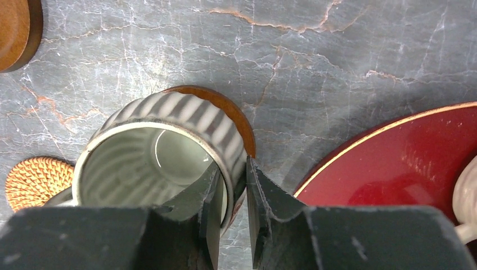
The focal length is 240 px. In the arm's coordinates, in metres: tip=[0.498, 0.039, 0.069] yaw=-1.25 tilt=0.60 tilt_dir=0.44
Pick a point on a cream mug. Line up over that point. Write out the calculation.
Cream mug: pixel (156, 144)
Spot straight below the gripper: (234, 163)
Error right in the image ≈ -0.064 m
Error up in the image ≈ -0.002 m
Image right, in the arm's axes = (cos(yaw), sin(yaw)) = (cos(-1.25), sin(-1.25)) = (0.315, -0.949)
Image up, in the arm's axes = (-sin(yaw), cos(yaw)) = (0.949, 0.315)
Move = error right × image right + error up × image up = -0.064 × (0.315, -0.949) + (-0.002) × (0.949, 0.315) = (-0.022, 0.060) m
New position = tip + move = (0.498, 0.039) + (-0.022, 0.060) = (0.476, 0.099) m
Length of the move = √((-0.022)² + 0.060²) = 0.064 m
Lined up to begin with (within 0.02 m)? 0.064 ≥ 0.02, so no
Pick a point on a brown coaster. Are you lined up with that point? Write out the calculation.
Brown coaster: pixel (40, 176)
Spot straight below the gripper: (234, 163)
Error right in the image ≈ -0.193 m
Error up in the image ≈ -0.047 m
Image right, in the arm's axes = (cos(yaw), sin(yaw)) = (cos(-1.25), sin(-1.25)) = (0.315, -0.949)
Image up, in the arm's axes = (-sin(yaw), cos(yaw)) = (0.949, 0.315)
Move = error right × image right + error up × image up = -0.193 × (0.315, -0.949) + (-0.047) × (0.949, 0.315) = (-0.105, 0.168) m
New position = tip + move = (0.498, 0.039) + (-0.105, 0.168) = (0.393, 0.207) m
Length of the move = √((-0.105)² + 0.168²) = 0.198 m
Lined up (within 0.02 m)? 0.198 ≥ 0.02, so no
